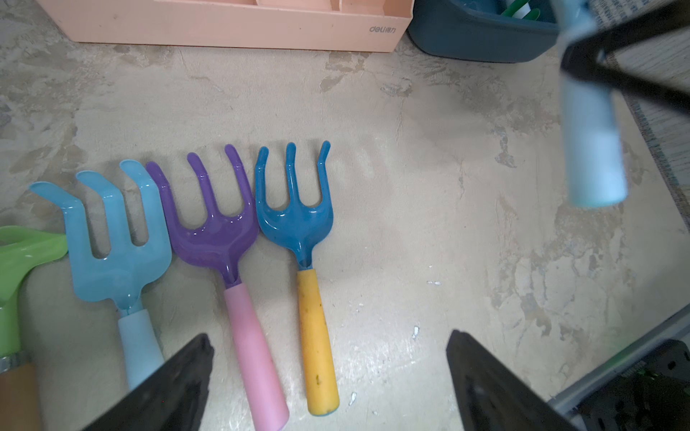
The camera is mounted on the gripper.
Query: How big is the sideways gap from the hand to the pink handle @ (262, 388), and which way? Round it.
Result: Something like 5cm to the left.
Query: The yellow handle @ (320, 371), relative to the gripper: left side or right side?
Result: Left, as far as I can tell.
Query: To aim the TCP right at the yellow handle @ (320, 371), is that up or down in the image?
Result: Down, in the camera frame.
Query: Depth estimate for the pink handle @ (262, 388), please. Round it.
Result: 17cm, roughly.
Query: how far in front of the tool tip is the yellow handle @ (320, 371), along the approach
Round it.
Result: Something like 5cm.
